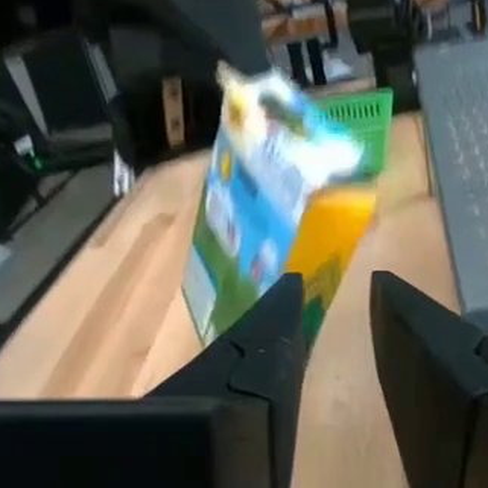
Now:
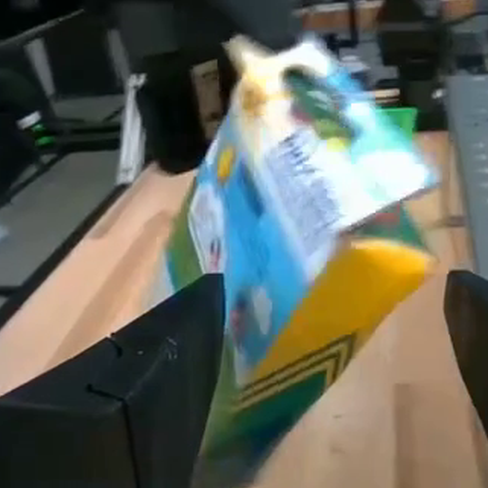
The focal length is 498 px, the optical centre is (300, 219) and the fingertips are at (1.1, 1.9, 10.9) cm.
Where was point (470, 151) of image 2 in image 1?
[439, 129]
